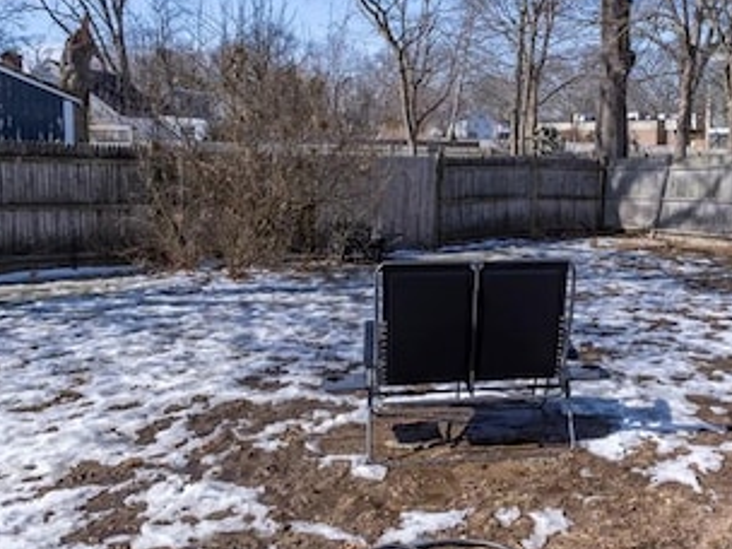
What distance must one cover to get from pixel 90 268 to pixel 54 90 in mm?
12819

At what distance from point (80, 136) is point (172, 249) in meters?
14.8

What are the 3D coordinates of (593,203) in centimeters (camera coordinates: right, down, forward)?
(500, -155, 1565)

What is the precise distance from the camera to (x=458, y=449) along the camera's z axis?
3.83 metres

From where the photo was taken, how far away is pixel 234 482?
3.55 m

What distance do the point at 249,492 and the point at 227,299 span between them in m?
4.62

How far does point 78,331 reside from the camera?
6.70m

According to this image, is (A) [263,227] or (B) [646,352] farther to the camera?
(A) [263,227]

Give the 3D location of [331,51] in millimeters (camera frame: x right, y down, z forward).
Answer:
(-465, -3204, 10625)

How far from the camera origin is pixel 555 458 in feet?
11.8

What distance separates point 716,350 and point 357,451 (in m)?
3.19

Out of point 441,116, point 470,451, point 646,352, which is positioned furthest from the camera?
point 441,116

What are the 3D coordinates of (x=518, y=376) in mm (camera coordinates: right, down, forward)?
(768, 502, 3661)

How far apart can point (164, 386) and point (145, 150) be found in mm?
5763

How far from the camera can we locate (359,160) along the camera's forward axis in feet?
33.5

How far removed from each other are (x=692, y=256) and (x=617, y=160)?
443 cm

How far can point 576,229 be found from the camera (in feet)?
50.7

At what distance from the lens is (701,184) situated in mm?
13506

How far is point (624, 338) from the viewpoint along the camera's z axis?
5900 millimetres

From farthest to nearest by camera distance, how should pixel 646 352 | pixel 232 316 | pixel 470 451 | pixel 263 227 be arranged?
pixel 263 227 > pixel 232 316 > pixel 646 352 > pixel 470 451

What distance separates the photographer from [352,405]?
453 cm

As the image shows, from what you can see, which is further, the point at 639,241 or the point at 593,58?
the point at 593,58

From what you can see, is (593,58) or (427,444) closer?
(427,444)
